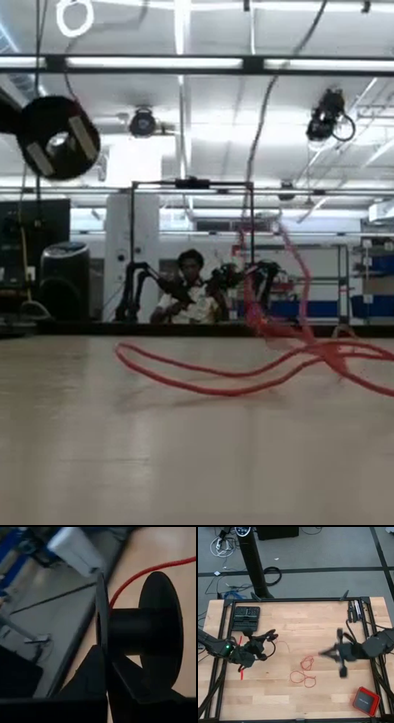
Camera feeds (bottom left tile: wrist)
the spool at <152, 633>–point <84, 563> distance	262.0cm
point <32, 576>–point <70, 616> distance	241.4cm
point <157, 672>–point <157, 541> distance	46.7cm
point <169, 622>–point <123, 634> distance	2.9cm
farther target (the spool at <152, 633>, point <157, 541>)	Point <157, 541>
